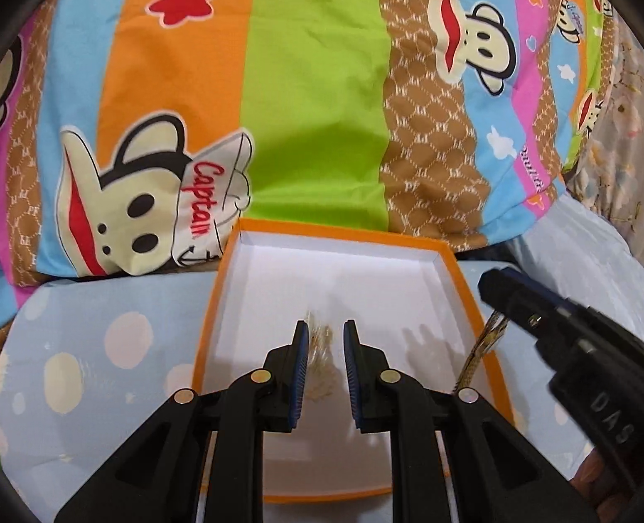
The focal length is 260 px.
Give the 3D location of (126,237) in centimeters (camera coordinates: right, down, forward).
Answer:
(-17.4, -2.1, 17.8)

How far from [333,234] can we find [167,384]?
0.183 metres

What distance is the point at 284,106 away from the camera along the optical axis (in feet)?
0.627

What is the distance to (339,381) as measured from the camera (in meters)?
0.159

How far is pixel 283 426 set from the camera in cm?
6.6

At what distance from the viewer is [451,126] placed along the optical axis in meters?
0.254

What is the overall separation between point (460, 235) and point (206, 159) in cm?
28.9

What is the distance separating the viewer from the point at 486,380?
0.153 metres

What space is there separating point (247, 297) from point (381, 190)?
16.0 cm

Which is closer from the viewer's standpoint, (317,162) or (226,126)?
(226,126)

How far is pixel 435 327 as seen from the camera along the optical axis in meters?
0.201

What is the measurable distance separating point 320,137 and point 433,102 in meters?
0.162

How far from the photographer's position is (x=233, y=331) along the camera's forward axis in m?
0.172

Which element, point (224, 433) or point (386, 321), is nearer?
point (224, 433)

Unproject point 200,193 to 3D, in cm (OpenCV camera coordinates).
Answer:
(-11.1, -6.2, 21.0)

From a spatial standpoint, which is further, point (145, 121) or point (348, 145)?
point (348, 145)

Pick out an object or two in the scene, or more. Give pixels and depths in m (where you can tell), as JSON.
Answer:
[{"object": "orange box", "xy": [458, 278], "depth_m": 0.216}, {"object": "striped cartoon-monkey quilt", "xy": [317, 115], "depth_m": 0.201}, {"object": "watch band", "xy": [478, 352]}, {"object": "blue spotted cloth", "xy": [96, 357]}]

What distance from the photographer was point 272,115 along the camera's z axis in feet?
0.627
